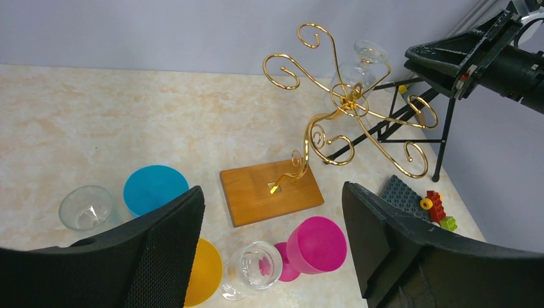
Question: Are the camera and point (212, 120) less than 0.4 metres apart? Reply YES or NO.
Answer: NO

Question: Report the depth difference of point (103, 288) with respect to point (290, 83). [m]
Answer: roughly -0.765 metres

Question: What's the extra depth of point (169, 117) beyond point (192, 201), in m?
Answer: roughly 0.509 metres

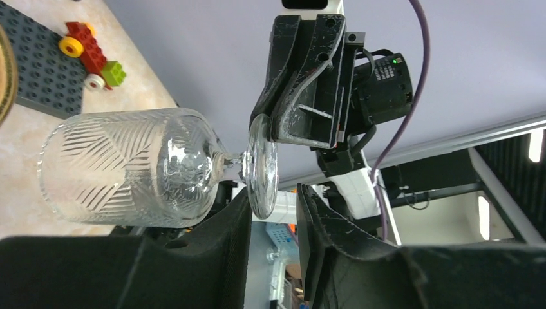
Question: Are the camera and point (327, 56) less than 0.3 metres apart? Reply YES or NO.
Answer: YES

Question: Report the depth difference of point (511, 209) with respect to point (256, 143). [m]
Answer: roughly 3.130 metres

